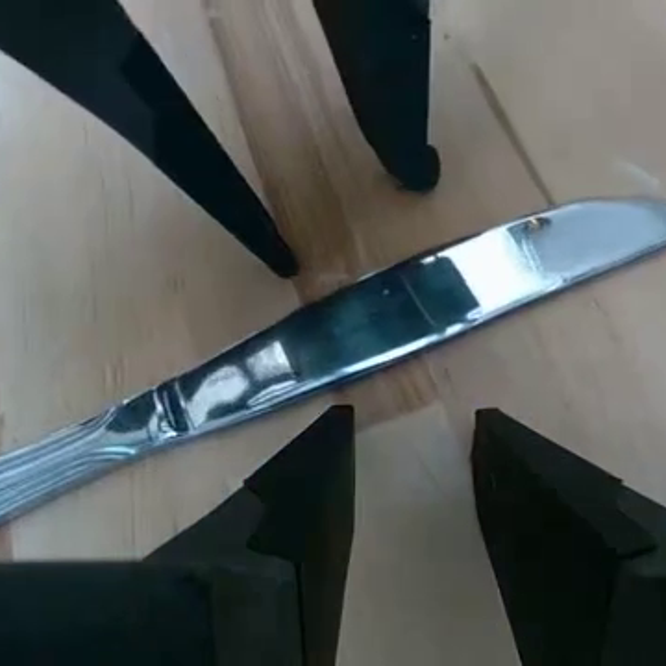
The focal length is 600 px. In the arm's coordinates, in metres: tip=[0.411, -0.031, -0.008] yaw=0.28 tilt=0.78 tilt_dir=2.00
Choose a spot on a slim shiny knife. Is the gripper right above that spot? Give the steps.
Slim shiny knife: pixel (465, 283)
Where the gripper would land: (423, 440)
Gap right in the image ≈ 0.009 m
Gap up in the image ≈ 0.030 m
Image right, in the arm's axes = (cos(yaw), sin(yaw)) = (cos(0.28), sin(0.28)) = (0.961, 0.276)
Image up, in the arm's axes = (-sin(yaw), cos(yaw)) = (-0.276, 0.961)
Move = gap right × image right + gap up × image up = 0.009 × (0.961, 0.276) + 0.030 × (-0.276, 0.961) = (0.000, 0.031) m
New position = tip + move = (0.411, -0.031) + (0.000, 0.031) = (0.411, 0.000) m
Length of the move = √(0.000² + 0.031²) = 0.031 m
Lined up (within 0.02 m)? 0.031 ≥ 0.02, so no
